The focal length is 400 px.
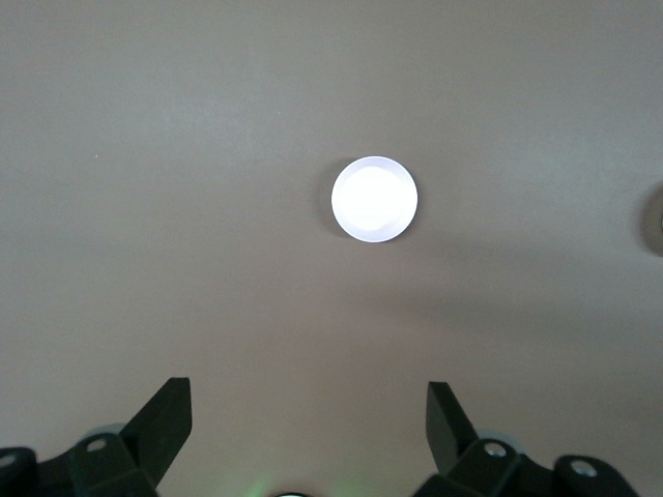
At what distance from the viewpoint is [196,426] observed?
0.686 meters

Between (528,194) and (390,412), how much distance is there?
409 mm

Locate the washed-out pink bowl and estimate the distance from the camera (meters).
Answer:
[376, 200], 0.591 meters

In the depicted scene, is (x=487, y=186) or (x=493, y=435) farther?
(x=493, y=435)

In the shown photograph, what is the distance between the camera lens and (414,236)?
61.2 cm

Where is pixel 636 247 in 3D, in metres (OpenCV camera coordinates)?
(0.453, -0.007, 0.597)

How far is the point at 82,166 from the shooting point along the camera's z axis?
0.613 metres

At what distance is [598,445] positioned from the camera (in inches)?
25.73

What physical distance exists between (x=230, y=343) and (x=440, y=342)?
13.36 inches

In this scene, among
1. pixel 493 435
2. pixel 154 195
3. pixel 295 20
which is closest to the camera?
pixel 295 20

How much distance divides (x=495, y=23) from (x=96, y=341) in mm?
784

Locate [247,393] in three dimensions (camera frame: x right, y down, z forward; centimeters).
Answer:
(-14.7, 23.6, 67.0)

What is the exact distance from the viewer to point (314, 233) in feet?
2.026

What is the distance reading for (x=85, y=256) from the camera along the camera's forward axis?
0.639m

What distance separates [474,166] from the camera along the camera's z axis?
0.589 metres

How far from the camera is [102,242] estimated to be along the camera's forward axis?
634 millimetres

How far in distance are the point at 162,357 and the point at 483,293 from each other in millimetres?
531

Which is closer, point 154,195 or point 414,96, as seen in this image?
point 414,96
